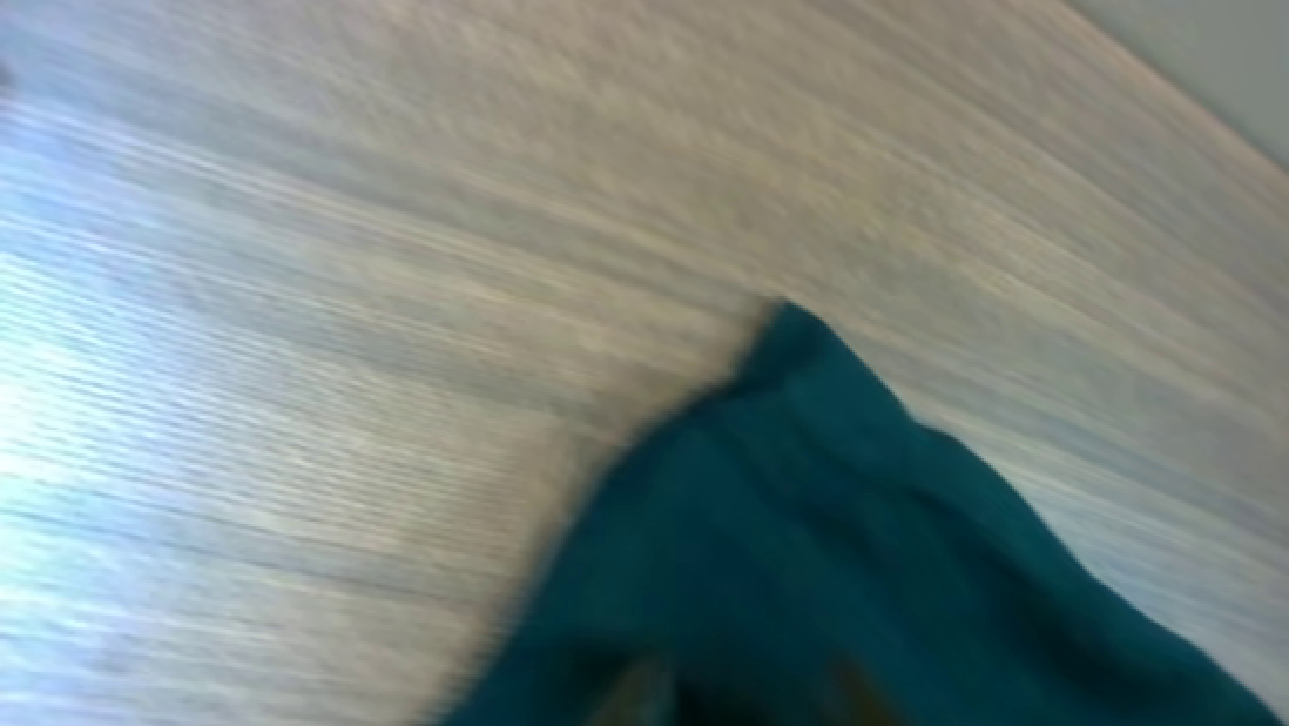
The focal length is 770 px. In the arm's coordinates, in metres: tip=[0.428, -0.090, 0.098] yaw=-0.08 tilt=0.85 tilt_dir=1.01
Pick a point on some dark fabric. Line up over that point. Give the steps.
Dark fabric: pixel (801, 539)
Going straight down, the gripper lands at: (541, 661)
Offset right in the image ≈ 0.074 m
Offset up in the image ≈ 0.036 m
Image right, in the arm's axes = (cos(yaw), sin(yaw)) = (cos(-0.08), sin(-0.08)) = (0.997, -0.080)
Image up, in the arm's axes = (-sin(yaw), cos(yaw)) = (0.080, 0.997)
Move = offset right × image right + offset up × image up = 0.074 × (0.997, -0.080) + 0.036 × (0.080, 0.997) = (0.077, 0.030) m
Target = tip + move = (0.428, -0.090) + (0.077, 0.030) = (0.505, -0.060) m
Length of the move = √(0.077² + 0.030²) = 0.083 m
Lined up before the move (within 0.02 m)? 0.083 ≥ 0.02, so no
